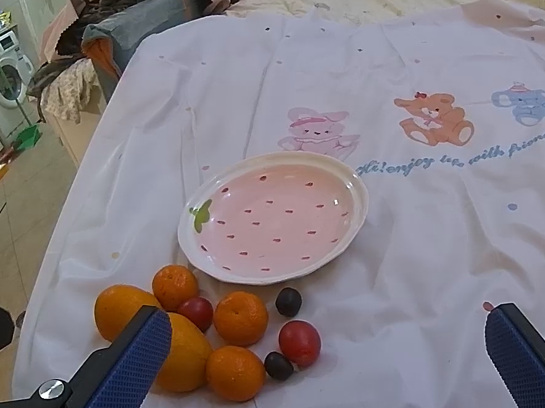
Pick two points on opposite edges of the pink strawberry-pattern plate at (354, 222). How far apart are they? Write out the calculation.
True span ~ 19.9 cm
Opposite edges: (178, 240), (368, 196)
Apparent span = sqrt((368 - 178)**2 + (240 - 196)**2) = 195 px
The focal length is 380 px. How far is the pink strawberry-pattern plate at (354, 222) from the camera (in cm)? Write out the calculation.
Distance = focal length * true span / apparent span = 380 * 19.9 / 195 = 38.8 cm
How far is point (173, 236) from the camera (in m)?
0.39
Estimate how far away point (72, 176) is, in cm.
156.1
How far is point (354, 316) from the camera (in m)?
0.30
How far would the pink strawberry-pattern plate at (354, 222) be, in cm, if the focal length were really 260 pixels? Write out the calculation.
Distance = focal length * true span / apparent span = 260 * 19.9 / 195 = 26.5 cm
